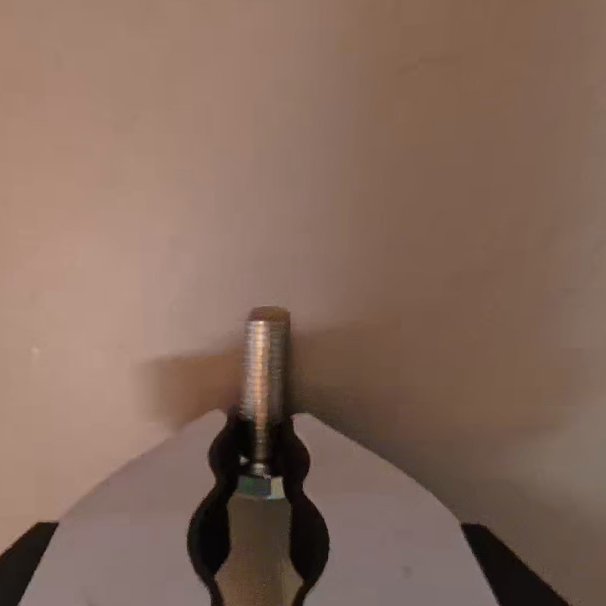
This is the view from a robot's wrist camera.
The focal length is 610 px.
the spot at pixel <457, 424> z distance from camera:
0.145m
point-to-point distance the spot at pixel <389, 418>–the spot at pixel <261, 471>:
0.034m
the spot at pixel <261, 471> depth value:
0.129m
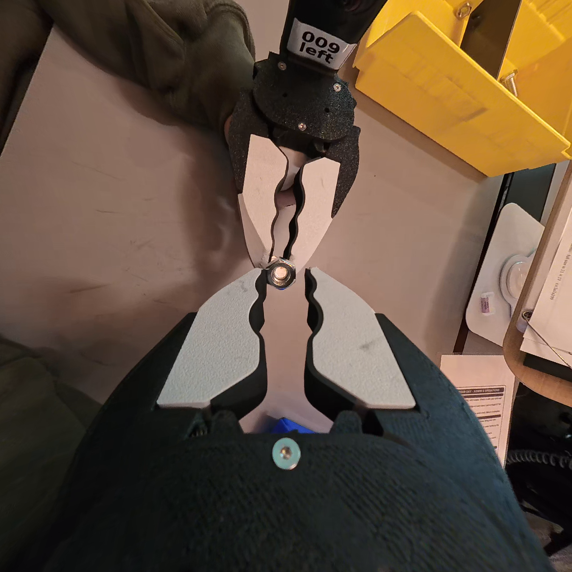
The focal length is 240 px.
the spot at pixel <558, 290> z distance from camera:
0.262m
point-to-point distance the spot at pixel <15, 115>–the spot at pixel <560, 528>:
3.237m
the spot at pixel <97, 279> depth value:
0.233m
